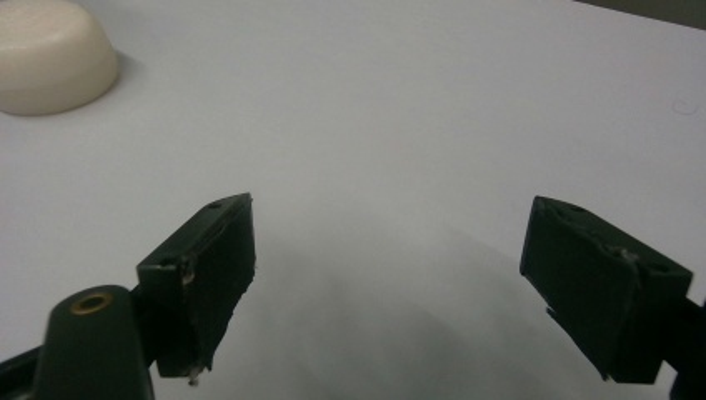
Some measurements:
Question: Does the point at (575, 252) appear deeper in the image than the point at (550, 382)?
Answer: nope

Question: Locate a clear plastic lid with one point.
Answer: not in the image

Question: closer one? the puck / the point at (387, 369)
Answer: point at (387, 369)

